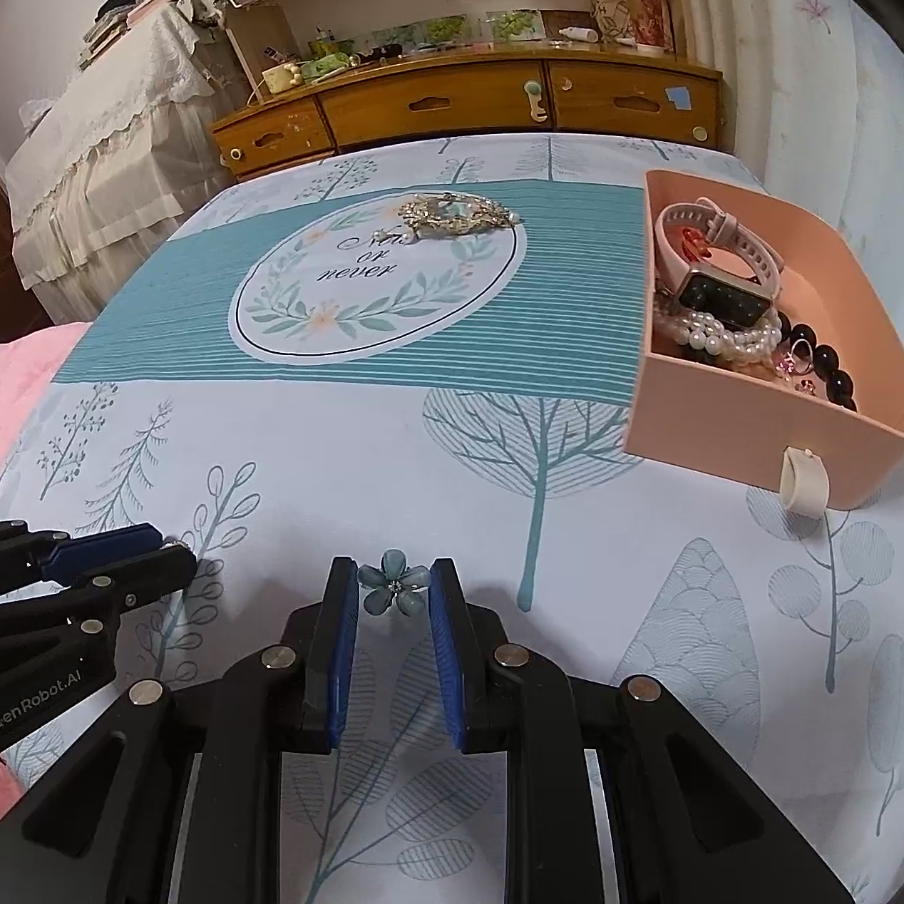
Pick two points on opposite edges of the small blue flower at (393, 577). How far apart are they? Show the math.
Physical span ≈ 1.9 cm
Edge pixels: (393, 549), (393, 607)
Apparent span = 607 − 549 = 58 px
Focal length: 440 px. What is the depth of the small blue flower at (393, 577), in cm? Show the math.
Depth = focal length × physical span / apparent span = 440 × 1.9 / 58 = 14.4 cm
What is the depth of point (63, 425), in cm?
28.2
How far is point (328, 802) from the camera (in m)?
0.109
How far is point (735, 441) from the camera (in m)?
0.111
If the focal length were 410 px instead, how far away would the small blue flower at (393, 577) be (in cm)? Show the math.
Depth = focal length × physical span / apparent span = 410 × 1.9 / 58 = 13.4 cm
